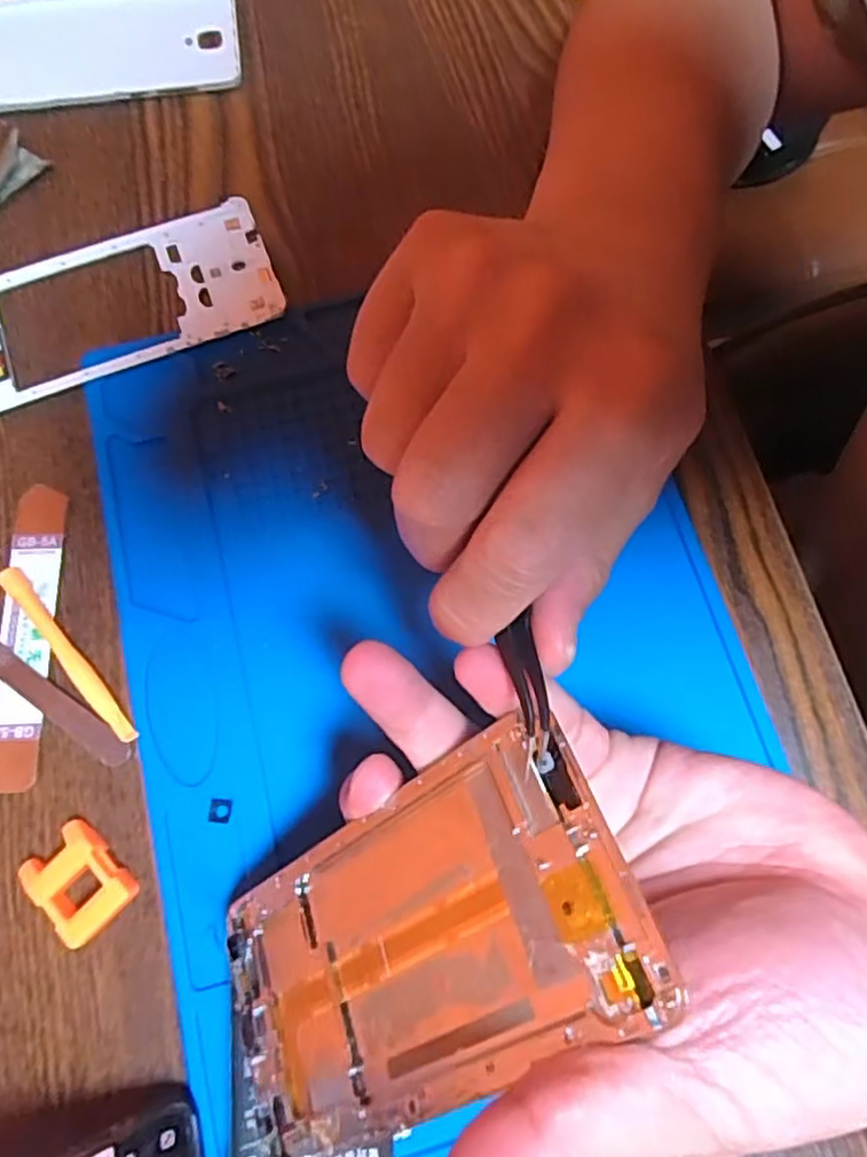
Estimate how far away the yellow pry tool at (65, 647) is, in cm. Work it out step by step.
Opposite edges: (5, 568), (133, 745)
Actual size across the view ~ 8.4 cm
Apparent size = sqrt((133 - 5)**2 + (745 - 568)**2) = 218 px
Focal length ~ 710 px
Depth = focal length * actual size / apparent size = 710 * 8.4 / 218 = 27.4 cm
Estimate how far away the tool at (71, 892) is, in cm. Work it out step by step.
Opposite edges: (25, 860), (91, 942)
Actual size across the view ~ 3.7 cm
Apparent size = sqrt((91 - 25)**2 + (942 - 860)**2) = 105 px
Depth = focal length * actual size / apparent size = 710 * 3.7 / 105 = 25.0 cm
